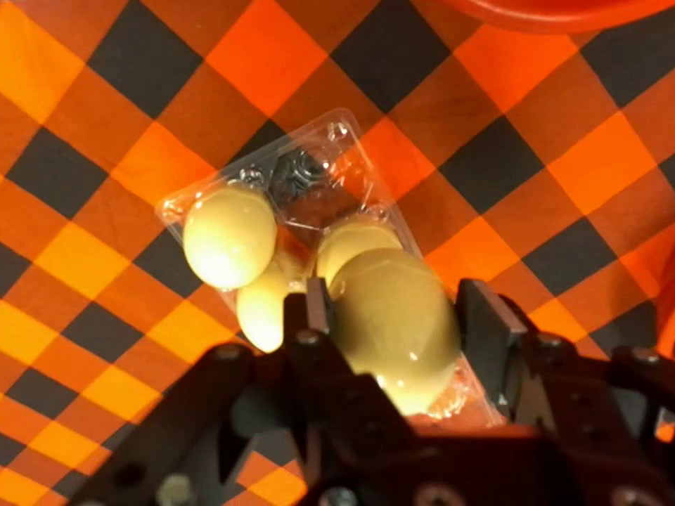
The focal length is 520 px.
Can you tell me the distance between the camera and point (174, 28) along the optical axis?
228 mm

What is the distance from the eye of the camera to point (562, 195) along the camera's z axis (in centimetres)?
28.5

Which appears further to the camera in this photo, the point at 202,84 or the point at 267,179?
the point at 267,179

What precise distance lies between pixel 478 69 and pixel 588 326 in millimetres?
184

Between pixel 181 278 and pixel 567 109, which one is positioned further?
pixel 181 278

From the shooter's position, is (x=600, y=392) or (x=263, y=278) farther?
(x=263, y=278)

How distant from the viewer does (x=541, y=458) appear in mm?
94

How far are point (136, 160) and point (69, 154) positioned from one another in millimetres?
34

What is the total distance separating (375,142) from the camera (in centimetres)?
26.3

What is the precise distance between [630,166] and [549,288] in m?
0.082

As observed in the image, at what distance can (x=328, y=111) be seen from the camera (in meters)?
0.253

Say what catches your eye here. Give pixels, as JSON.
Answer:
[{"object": "clear egg carton", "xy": [339, 133]}]

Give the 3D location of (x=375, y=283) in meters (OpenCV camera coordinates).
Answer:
(0.011, 0.009, 0.157)

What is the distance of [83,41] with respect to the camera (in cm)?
22.9

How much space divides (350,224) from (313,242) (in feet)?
0.109

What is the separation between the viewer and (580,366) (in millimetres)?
123

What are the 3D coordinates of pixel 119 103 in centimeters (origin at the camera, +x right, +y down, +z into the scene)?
(-10.7, -7.3, 24.6)

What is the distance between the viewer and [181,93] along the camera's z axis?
24.4 cm
